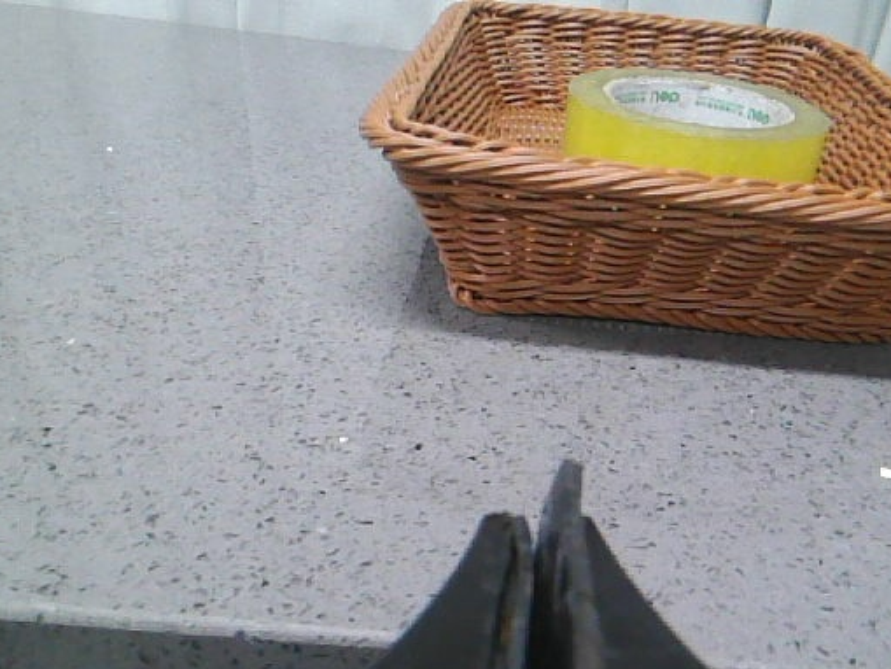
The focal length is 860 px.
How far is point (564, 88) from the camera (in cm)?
55.3
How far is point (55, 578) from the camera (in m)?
0.19
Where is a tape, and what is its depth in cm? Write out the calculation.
Pixel: (764, 130)
Opposite edges: (568, 106), (825, 139)
Span in pixels = √((825 − 568)² + (139 − 106)²) = 259 px
True span ≈ 10.4 cm
Depth = focal length × true span ÷ span in pixels = 860 × 10.4 ÷ 259 = 34.5 cm
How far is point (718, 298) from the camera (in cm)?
30.6
